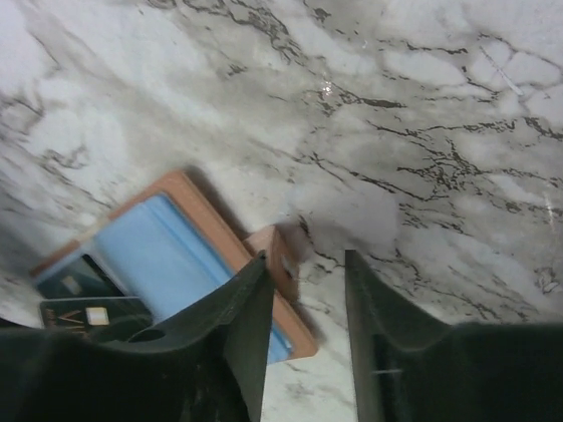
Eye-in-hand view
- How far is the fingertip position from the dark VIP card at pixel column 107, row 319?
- 13 cm, roughly.
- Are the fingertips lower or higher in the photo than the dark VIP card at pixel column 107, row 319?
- In the photo, the fingertips appear higher than the dark VIP card at pixel column 107, row 319.
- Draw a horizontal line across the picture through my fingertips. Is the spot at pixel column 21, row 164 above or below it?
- The spot at pixel column 21, row 164 appears above the fingertips in the picture.
